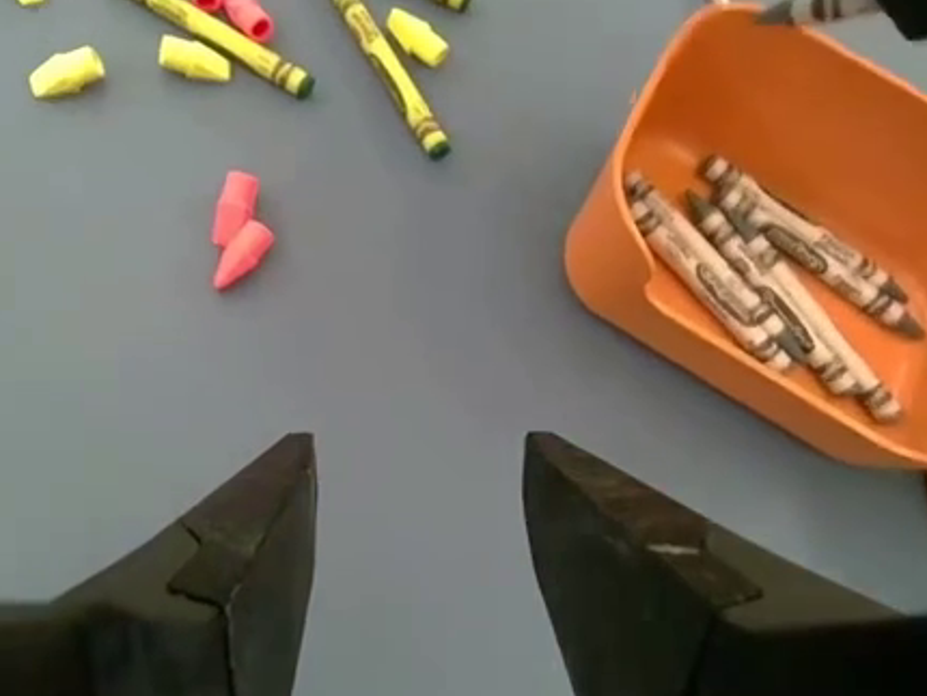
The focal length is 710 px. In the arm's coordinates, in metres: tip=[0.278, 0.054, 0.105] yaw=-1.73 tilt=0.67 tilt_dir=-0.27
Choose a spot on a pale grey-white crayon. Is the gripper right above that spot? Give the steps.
Pale grey-white crayon: pixel (721, 171)
Where the gripper would land: (362, 526)
Error right in the picture ≈ 0.127 m
Error up in the picture ≈ 0.124 m
Picture right, in the arm's axes = (cos(yaw), sin(yaw)) = (cos(-1.73), sin(-1.73)) = (-0.159, -0.987)
Picture up, in the arm's axes = (-sin(yaw), cos(yaw)) = (0.987, -0.159)
Move = error right × picture right + error up × picture up = 0.127 × (-0.159, -0.987) + 0.124 × (0.987, -0.159) = (0.102, -0.145) m
Target = tip + move = (0.278, 0.054) + (0.102, -0.145) = (0.380, -0.091) m
Length of the move = √(0.102² + (-0.145)²) = 0.177 m
Lined up (within 0.02 m)? 0.177 ≥ 0.02, so no
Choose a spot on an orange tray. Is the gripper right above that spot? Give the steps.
Orange tray: pixel (904, 177)
Where the gripper would land: (362, 526)
Error right in the picture ≈ 0.180 m
Error up in the picture ≈ 0.114 m
Picture right, in the arm's axes = (cos(yaw), sin(yaw)) = (cos(-1.73), sin(-1.73)) = (-0.159, -0.987)
Picture up, in the arm's axes = (-sin(yaw), cos(yaw)) = (0.987, -0.159)
Move = error right × picture right + error up × picture up = 0.180 × (-0.159, -0.987) + 0.114 × (0.987, -0.159) = (0.084, -0.196) m
Target = tip + move = (0.278, 0.054) + (0.084, -0.196) = (0.362, -0.142) m
Length of the move = √(0.084² + (-0.196)²) = 0.213 m
Lined up (within 0.02 m)? 0.213 ≥ 0.02, so no
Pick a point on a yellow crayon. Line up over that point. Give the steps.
Yellow crayon: pixel (285, 74)
Where the gripper would land: (362, 526)
Error right in the picture ≈ -0.029 m
Error up in the picture ≈ 0.157 m
Picture right, in the arm's axes = (cos(yaw), sin(yaw)) = (cos(-1.73), sin(-1.73)) = (-0.159, -0.987)
Picture up, in the arm's axes = (-sin(yaw), cos(yaw)) = (0.987, -0.159)
Move = error right × picture right + error up × picture up = -0.029 × (-0.159, -0.987) + 0.157 × (0.987, -0.159) = (0.160, 0.004) m
Target = tip + move = (0.278, 0.054) + (0.160, 0.004) = (0.438, 0.058) m
Length of the move = √(0.160² + 0.004²) = 0.160 m
Lined up already (within 0.02 m)? 0.160 ≥ 0.02, so no
